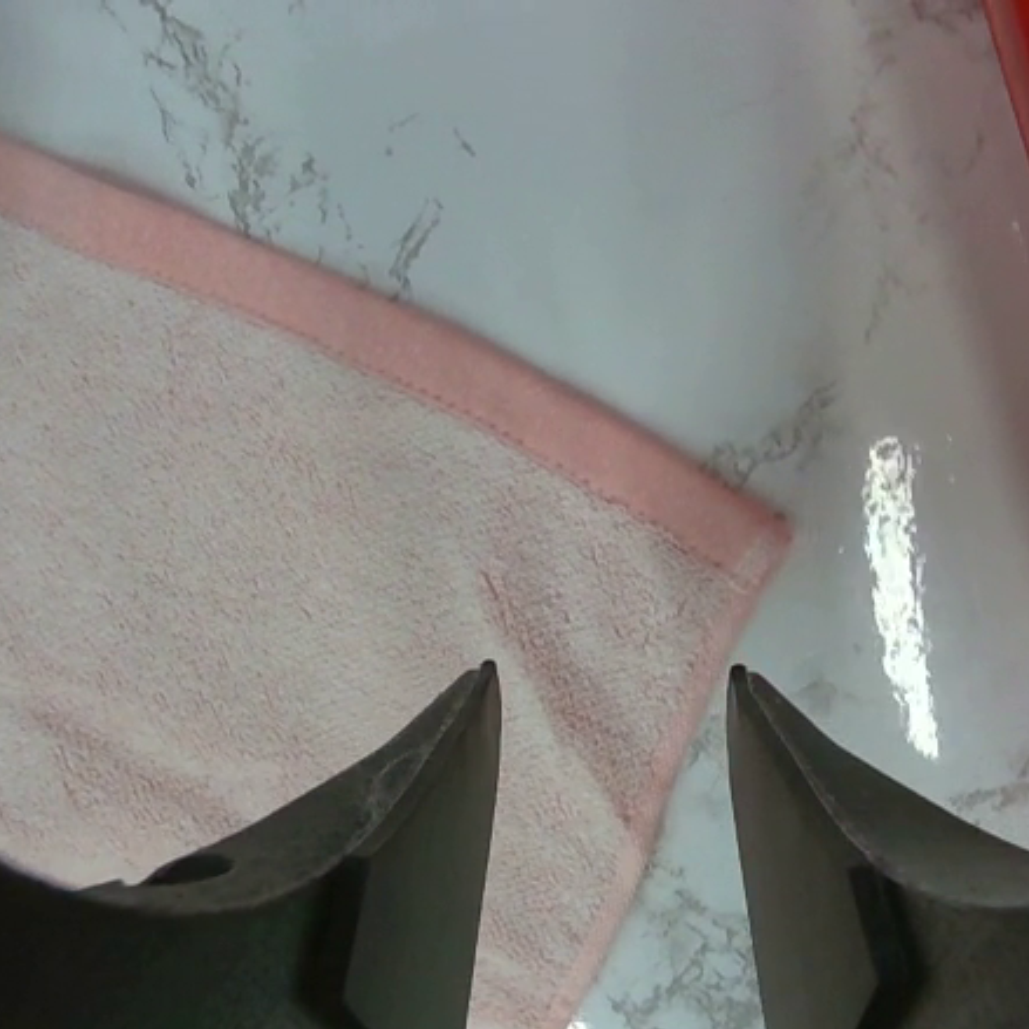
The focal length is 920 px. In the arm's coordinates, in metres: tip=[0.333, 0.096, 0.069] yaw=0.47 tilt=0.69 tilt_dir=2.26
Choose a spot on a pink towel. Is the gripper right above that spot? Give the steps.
Pink towel: pixel (212, 502)
Where the gripper would land: (656, 607)
Gap right in the picture ≈ -0.108 m
Gap up in the picture ≈ 0.022 m
Picture right, in the arm's axes = (cos(yaw), sin(yaw)) = (cos(0.47), sin(0.47)) = (0.892, 0.453)
Picture up, in the arm's axes = (-sin(yaw), cos(yaw)) = (-0.453, 0.892)
Move = gap right × picture right + gap up × picture up = -0.108 × (0.892, 0.453) + 0.022 × (-0.453, 0.892) = (-0.106, -0.029) m
Target = tip + move = (0.333, 0.096) + (-0.106, -0.029) = (0.227, 0.067) m
Length of the move = √((-0.106)² + (-0.029)²) = 0.110 m
Lined up (within 0.02 m)? 0.110 ≥ 0.02, so no
